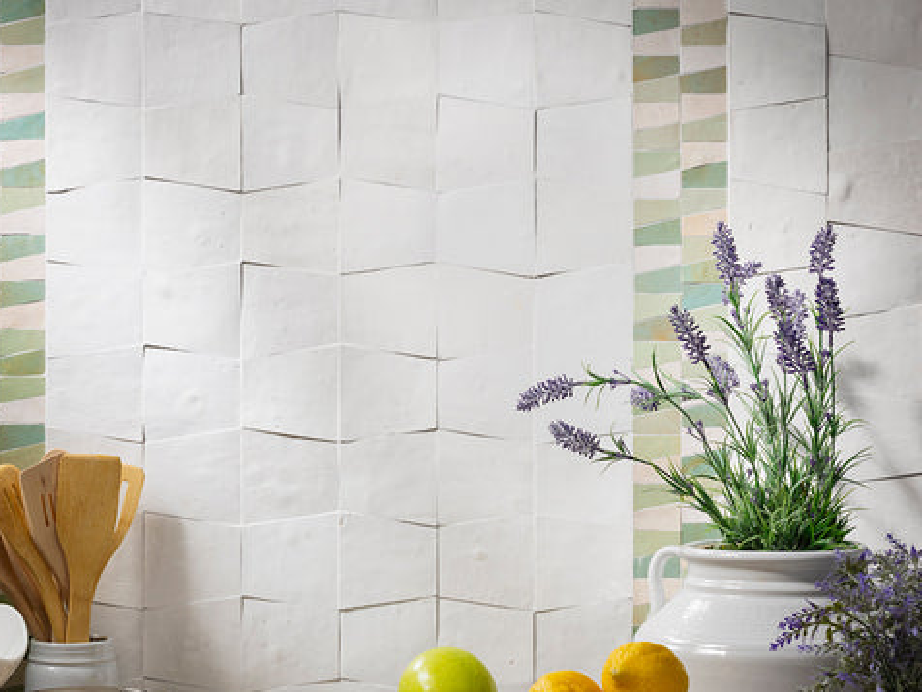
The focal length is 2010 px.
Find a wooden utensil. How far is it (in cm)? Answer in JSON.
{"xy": [86, 530], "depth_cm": 192.3}
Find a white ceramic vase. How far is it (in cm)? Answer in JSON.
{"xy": [744, 652], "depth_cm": 176.8}
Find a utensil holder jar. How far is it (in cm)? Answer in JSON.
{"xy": [64, 677], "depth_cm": 191.4}
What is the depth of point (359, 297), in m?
2.04
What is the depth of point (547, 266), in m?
2.02
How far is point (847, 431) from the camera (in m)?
1.99
